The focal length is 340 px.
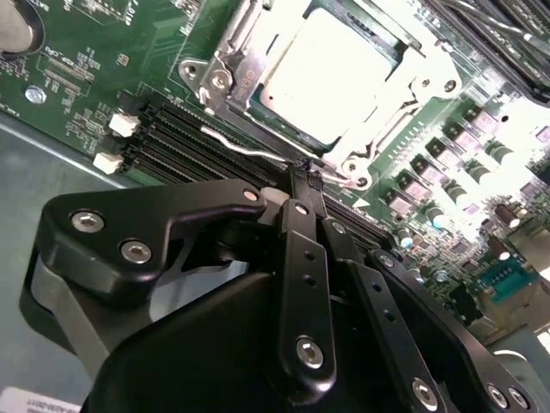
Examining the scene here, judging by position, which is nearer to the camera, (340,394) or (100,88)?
(340,394)

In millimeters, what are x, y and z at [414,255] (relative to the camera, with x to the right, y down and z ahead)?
(81, 29, 195)

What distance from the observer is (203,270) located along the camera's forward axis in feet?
0.349

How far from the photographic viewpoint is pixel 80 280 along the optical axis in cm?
6.8

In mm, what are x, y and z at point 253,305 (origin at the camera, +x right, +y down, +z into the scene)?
(-5, 23, 78)

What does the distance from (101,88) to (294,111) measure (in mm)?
84

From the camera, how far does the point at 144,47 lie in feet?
0.449

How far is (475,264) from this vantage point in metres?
0.198

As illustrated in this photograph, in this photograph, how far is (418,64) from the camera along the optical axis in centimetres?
13.3

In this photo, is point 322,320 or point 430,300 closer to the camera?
point 322,320

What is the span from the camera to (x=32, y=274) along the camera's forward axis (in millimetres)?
74

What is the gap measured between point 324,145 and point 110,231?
0.104m

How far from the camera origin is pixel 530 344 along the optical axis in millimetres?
175

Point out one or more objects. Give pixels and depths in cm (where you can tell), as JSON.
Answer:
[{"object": "thin wire locking lever", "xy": [249, 152]}, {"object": "green board", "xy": [103, 61], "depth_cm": 14.0}, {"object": "cpu cover", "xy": [228, 77], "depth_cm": 13.7}]

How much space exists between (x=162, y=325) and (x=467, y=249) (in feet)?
0.603

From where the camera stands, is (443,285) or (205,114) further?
(443,285)

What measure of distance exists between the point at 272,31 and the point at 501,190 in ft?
0.449

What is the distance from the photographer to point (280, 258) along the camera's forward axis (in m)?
0.091
